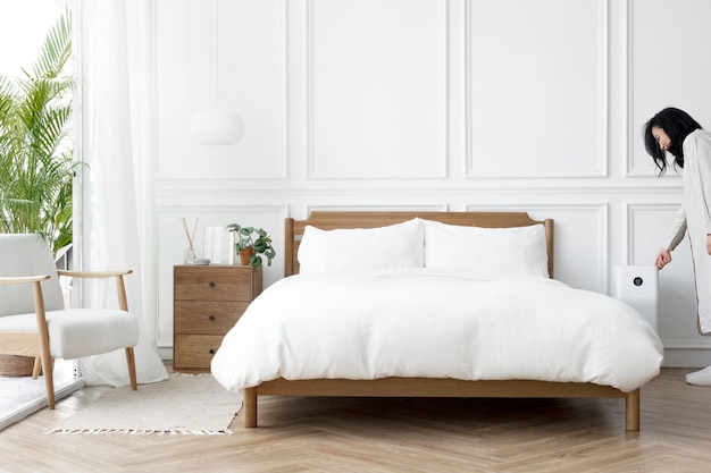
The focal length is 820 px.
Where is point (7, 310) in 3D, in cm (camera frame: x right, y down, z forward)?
(-175, 37, 411)

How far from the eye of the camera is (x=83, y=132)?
15.4 ft

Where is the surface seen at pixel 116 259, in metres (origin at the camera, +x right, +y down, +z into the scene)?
(-1.38, 0.13, 4.69)

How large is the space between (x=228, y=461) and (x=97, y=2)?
9.47 ft

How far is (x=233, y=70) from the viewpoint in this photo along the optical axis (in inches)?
222

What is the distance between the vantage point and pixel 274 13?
5.62m

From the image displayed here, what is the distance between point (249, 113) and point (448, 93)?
4.50ft

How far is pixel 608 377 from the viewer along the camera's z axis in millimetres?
3281

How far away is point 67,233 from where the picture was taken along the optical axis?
4977mm

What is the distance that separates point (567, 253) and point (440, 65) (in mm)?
1533

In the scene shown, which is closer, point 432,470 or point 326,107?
point 432,470

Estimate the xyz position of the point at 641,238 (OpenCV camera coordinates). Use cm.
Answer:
(190, 2, 543)

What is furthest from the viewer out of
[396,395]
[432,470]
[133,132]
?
[133,132]

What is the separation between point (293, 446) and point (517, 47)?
336 cm

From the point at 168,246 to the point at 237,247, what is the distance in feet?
2.31

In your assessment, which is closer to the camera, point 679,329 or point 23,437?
point 23,437

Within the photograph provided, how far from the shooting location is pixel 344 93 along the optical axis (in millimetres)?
5578

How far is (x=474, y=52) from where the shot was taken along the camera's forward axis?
18.0ft

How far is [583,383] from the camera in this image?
11.2 ft

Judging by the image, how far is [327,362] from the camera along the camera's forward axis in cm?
334

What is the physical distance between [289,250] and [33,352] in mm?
1996

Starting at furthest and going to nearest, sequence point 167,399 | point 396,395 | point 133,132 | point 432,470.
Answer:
point 133,132, point 167,399, point 396,395, point 432,470

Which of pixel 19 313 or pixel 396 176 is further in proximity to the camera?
pixel 396 176
